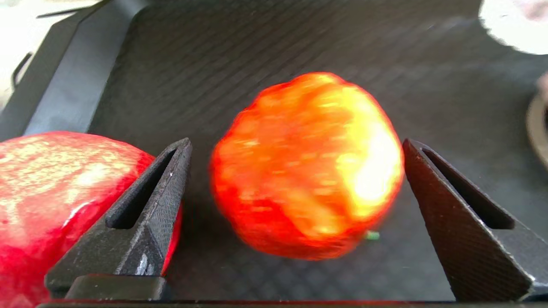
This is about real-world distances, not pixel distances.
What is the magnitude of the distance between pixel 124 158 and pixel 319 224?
9.0 centimetres

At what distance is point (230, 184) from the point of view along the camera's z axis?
10.6 centimetres

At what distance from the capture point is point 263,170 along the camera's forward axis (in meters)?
0.100

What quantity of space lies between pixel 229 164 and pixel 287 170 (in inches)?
1.04

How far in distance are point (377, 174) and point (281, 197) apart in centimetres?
3.3

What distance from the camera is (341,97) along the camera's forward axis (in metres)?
0.103

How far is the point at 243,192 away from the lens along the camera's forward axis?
10.1 cm

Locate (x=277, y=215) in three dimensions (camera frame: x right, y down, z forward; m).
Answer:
(0.001, 0.021, 0.094)

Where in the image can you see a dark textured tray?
[257, 51]

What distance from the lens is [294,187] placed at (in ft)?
0.307

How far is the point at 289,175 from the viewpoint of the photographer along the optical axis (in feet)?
0.312

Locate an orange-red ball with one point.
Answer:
[306, 167]

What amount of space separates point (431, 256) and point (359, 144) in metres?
0.082

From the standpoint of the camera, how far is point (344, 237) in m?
0.094

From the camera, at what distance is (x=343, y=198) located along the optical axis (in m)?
0.089

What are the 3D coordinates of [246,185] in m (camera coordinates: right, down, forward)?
(-0.011, 0.011, 0.101)
